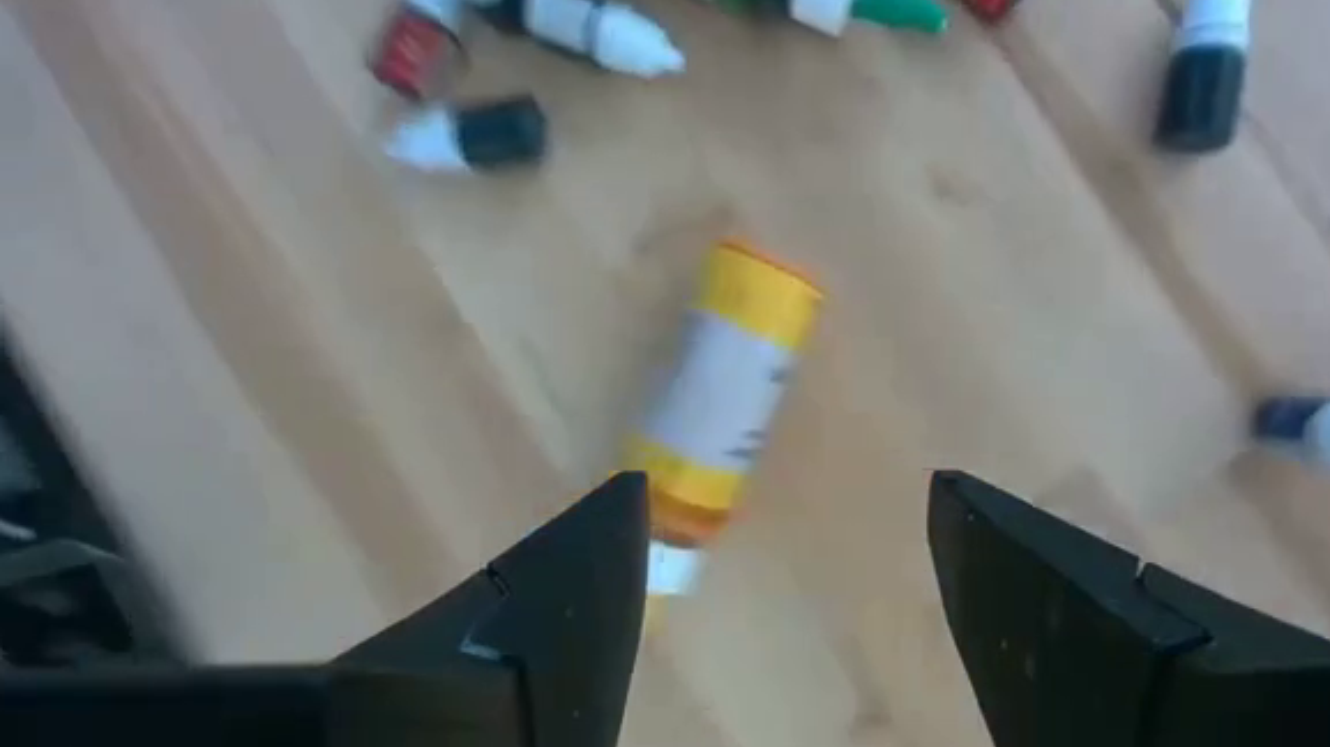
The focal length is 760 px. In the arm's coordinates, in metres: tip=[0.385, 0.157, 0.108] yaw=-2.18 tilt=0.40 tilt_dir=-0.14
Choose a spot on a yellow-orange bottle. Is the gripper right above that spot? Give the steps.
Yellow-orange bottle: pixel (750, 319)
Spot straight below the gripper: (845, 448)
Offset right in the picture ≈ -0.022 m
Offset up in the picture ≈ 0.035 m
Picture right, in the arm's axes = (cos(yaw), sin(yaw)) = (cos(-2.18), sin(-2.18)) = (-0.572, -0.820)
Picture up, in the arm's axes = (-sin(yaw), cos(yaw)) = (0.820, -0.572)
Move = offset right · picture right + offset up · picture up = -0.022 · (-0.572, -0.820) + 0.035 · (0.820, -0.572) = (0.041, -0.002) m
New position = tip + move = (0.385, 0.157) + (0.041, -0.002) = (0.426, 0.155) m
Distance to move = √(0.041² + (-0.002)²) = 0.041 m
Lined up (within 0.02 m)? 0.041 ≥ 0.02, so no
